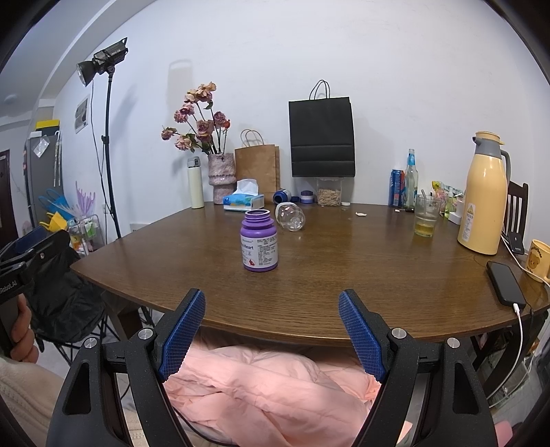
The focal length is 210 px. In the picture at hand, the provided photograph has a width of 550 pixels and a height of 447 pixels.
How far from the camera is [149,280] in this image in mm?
342

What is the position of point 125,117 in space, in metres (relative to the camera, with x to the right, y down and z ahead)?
(-1.104, -0.869, 1.129)

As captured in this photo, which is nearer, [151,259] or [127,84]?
[151,259]

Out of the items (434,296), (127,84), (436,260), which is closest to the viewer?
(434,296)

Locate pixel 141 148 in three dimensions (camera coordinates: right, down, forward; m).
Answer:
(-0.900, -0.581, 1.169)

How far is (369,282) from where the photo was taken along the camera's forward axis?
0.321 metres

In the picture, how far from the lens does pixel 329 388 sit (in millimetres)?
194

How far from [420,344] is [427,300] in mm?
270

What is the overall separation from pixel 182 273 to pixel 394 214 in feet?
2.493

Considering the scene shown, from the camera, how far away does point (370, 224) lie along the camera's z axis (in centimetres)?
62.3

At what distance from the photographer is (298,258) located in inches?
16.74

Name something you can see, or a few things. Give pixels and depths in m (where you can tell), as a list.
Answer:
- bottle (259, 241): 0.352 m
- white flask (196, 183): 0.913 m
- cup (291, 216): 0.566 m
- yellow thermos (483, 196)

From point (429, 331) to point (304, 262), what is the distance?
264 millimetres

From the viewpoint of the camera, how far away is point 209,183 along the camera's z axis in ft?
3.203

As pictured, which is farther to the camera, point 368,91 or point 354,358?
point 368,91

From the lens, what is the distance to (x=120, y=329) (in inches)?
19.02

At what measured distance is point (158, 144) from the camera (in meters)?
1.123

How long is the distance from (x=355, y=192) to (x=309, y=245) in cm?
56.4
